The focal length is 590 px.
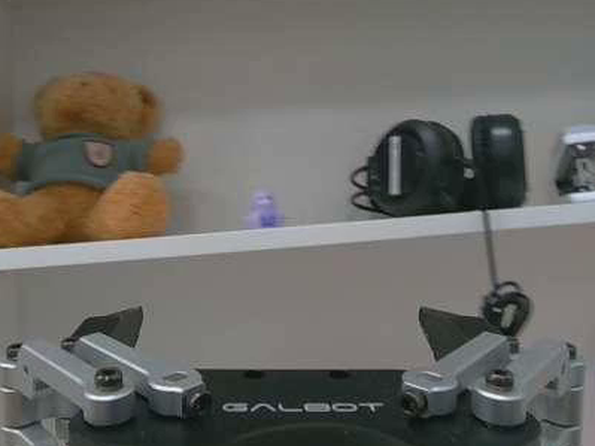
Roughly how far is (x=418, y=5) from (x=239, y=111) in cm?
28.3

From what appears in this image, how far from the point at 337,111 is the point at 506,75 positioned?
23.4 centimetres

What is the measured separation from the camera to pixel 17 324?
70.3 centimetres

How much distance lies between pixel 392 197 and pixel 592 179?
0.741 feet

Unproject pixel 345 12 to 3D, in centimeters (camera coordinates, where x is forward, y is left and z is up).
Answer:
(77.2, -6.4, 28.2)

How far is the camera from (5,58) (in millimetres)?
706

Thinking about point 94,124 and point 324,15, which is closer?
point 94,124

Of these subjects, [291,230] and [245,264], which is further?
[245,264]

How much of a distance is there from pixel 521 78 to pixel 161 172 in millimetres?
494

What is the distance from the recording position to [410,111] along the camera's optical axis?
0.776 m

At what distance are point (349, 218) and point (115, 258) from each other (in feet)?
1.142

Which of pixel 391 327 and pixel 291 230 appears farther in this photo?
pixel 391 327

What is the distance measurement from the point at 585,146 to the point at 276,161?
1.156 ft

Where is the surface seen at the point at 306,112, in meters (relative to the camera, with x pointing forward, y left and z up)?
(0.763, -0.011, 0.145)

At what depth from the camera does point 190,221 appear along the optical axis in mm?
742

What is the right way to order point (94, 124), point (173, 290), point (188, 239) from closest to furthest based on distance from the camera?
point (188, 239) → point (94, 124) → point (173, 290)

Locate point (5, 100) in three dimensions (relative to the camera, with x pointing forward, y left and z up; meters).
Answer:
(0.698, 0.367, 0.153)

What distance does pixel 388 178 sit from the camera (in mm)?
588

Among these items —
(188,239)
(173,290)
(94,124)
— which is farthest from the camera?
(173,290)

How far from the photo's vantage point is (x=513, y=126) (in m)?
0.577

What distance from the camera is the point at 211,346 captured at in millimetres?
742

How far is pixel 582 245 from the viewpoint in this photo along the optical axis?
2.607 feet

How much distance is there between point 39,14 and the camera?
72.8cm
